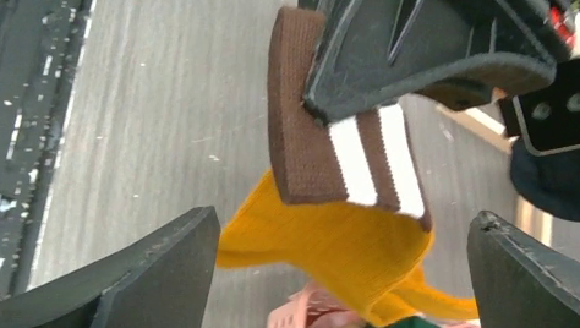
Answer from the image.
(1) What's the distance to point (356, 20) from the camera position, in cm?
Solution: 16.4 centimetres
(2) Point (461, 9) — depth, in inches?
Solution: 7.5 inches
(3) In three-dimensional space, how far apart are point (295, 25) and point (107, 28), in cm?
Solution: 34.1 centimetres
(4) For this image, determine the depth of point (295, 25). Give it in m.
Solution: 0.162 metres
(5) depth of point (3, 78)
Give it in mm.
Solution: 409 millimetres
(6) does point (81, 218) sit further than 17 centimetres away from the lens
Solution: yes
